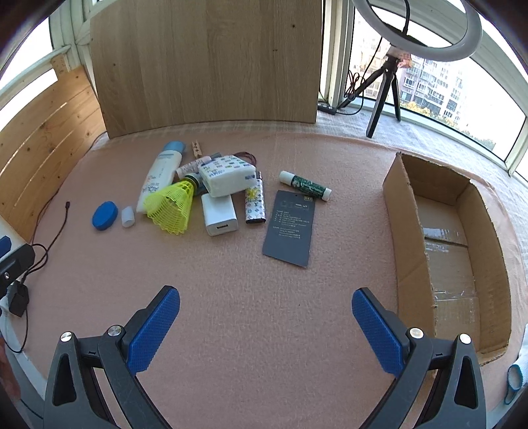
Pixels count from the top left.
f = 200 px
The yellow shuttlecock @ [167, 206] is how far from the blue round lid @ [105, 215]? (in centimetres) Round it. Approximately 14 cm.
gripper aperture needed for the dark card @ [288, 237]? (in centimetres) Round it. Approximately 5 cm.
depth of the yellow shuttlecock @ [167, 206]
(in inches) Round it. Approximately 8 in.
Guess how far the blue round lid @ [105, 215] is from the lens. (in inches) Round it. Approximately 9 in.
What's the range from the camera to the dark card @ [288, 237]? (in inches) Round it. Approximately 9 in.
